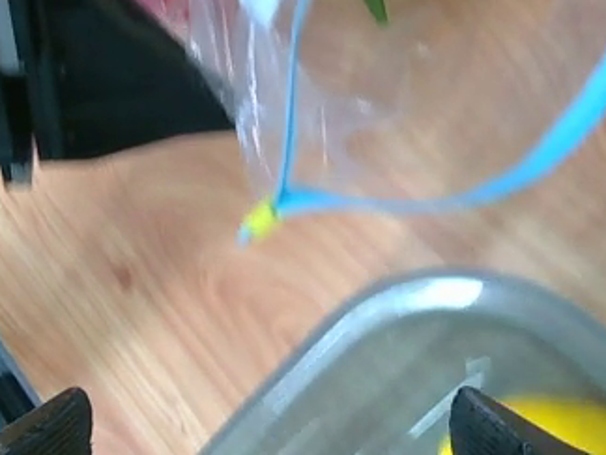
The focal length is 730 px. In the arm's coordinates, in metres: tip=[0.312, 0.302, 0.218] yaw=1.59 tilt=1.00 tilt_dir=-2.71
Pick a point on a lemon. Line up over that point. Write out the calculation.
Lemon: pixel (588, 425)
Where the gripper would land: (520, 360)
Offset right in the image: about 0.034 m
Offset up in the image: about -0.023 m
Image right, in the arm's axes = (cos(yaw), sin(yaw)) = (cos(1.59), sin(1.59)) = (-0.019, 1.000)
Image up, in the arm's axes = (-sin(yaw), cos(yaw)) = (-1.000, -0.019)
Move = offset right * image right + offset up * image up = 0.034 * (-0.019, 1.000) + (-0.023) * (-1.000, -0.019) = (0.022, 0.034) m
Target = tip + move = (0.312, 0.302) + (0.022, 0.034) = (0.334, 0.336) m
Distance to move = sqrt(0.022^2 + 0.034^2) = 0.040 m
Lined up to begin with (within 0.02 m)? 0.040 >= 0.02, so no
